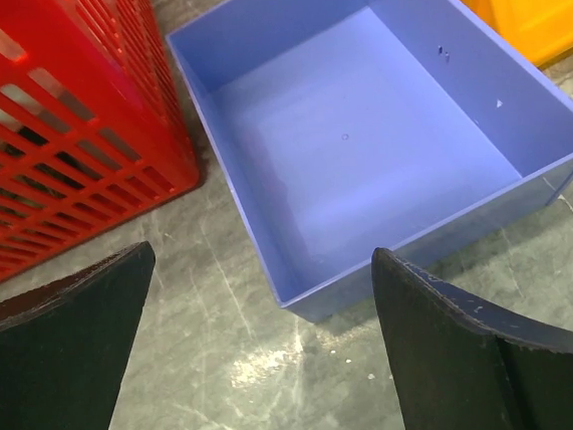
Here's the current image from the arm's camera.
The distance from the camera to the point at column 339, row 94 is 0.308 m.
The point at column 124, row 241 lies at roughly 0.319 m from the camera.
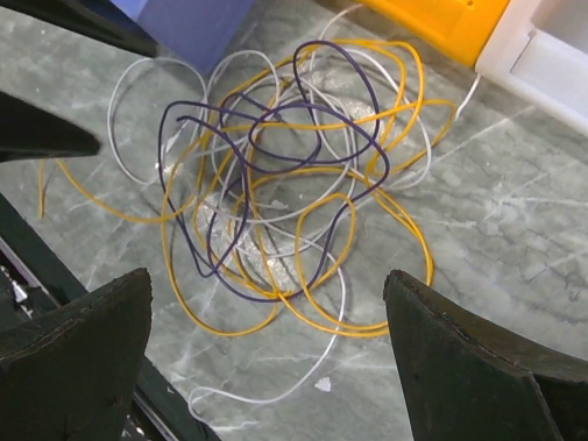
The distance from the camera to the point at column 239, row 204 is 0.281 m.
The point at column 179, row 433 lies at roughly 0.289 m from the camera.
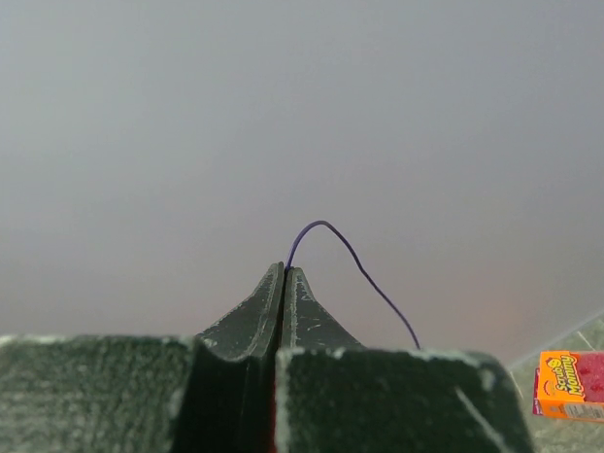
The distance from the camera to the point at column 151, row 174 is 0.539 m.
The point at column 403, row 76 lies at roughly 0.553 m from the camera.
